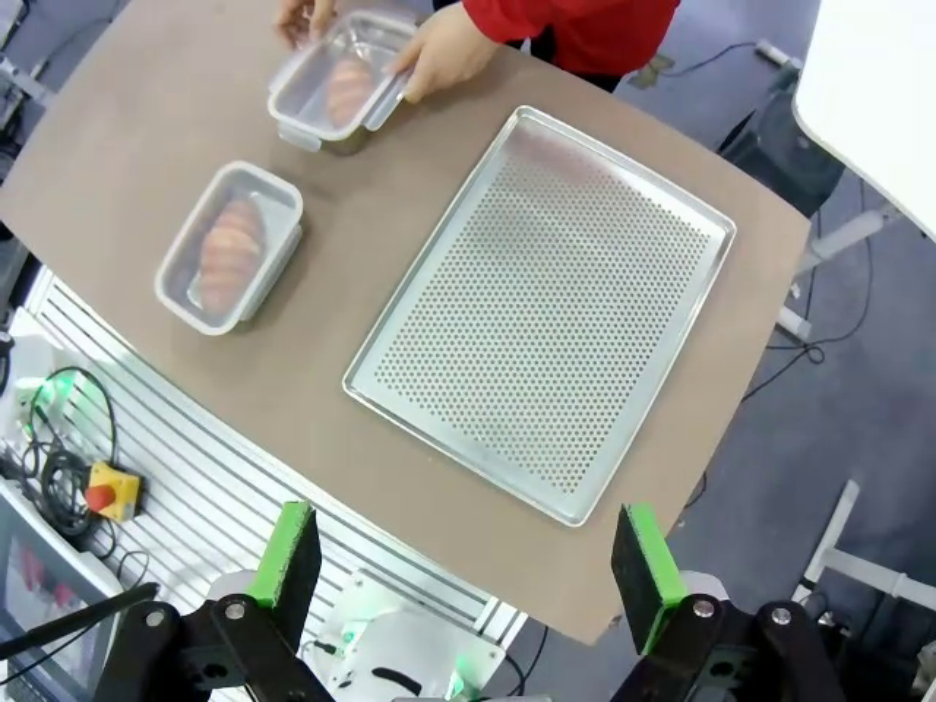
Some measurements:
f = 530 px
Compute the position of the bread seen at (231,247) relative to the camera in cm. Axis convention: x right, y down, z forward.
-27.8, -13.3, 56.7
